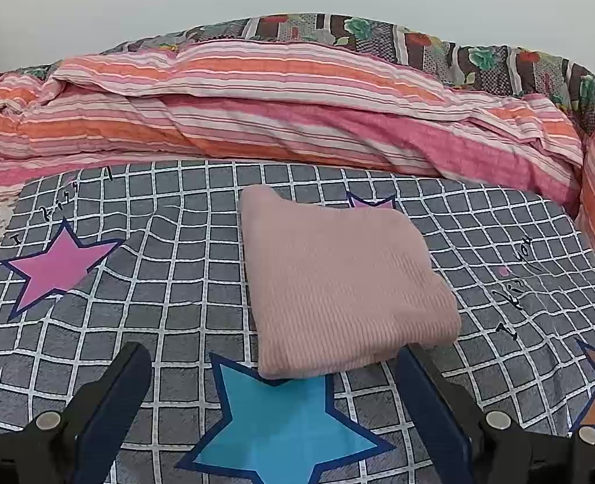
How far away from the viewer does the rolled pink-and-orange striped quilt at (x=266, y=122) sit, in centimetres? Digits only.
56.2
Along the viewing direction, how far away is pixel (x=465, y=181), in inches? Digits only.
23.4
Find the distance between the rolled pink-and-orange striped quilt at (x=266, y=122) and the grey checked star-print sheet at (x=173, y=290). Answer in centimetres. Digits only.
32.5
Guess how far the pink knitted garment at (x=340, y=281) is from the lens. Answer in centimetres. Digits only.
34.8
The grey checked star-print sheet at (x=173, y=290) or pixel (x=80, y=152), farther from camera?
pixel (x=80, y=152)
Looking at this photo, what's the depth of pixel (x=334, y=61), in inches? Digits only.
22.4
